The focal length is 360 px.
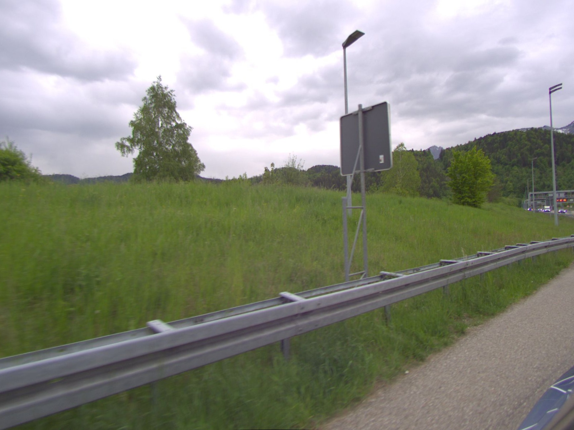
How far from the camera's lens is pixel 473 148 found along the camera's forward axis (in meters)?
34.1

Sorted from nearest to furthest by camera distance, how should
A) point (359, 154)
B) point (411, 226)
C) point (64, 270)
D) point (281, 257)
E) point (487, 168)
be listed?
point (64, 270)
point (359, 154)
point (281, 257)
point (411, 226)
point (487, 168)

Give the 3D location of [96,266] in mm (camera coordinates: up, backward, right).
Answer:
(-569, -4021, -2182)

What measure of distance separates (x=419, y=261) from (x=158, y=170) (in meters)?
27.7

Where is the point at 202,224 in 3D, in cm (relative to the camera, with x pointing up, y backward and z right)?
(-20, -740, -177)

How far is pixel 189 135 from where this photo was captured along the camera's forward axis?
107 feet

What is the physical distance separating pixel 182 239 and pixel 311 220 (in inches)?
183

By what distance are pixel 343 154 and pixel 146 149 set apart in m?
28.4

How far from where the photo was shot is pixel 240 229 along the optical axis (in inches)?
313

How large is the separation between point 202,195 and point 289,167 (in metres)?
16.1

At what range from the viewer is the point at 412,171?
45.9 m

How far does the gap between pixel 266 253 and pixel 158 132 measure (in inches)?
1158

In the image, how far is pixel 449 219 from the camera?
17293 mm

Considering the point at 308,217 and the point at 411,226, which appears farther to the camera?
the point at 411,226

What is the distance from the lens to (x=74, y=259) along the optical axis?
3978 millimetres

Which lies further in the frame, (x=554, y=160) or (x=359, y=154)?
(x=554, y=160)

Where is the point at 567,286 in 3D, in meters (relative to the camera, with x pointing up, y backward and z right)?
(-1.39, -7.37, 5.63)

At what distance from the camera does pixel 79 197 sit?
376 inches

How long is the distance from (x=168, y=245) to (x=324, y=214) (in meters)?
6.42

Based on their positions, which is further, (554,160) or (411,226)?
(554,160)

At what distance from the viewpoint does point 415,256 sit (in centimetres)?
889

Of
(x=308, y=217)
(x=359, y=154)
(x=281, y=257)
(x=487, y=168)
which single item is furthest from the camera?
(x=487, y=168)

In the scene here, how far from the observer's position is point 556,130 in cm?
2739
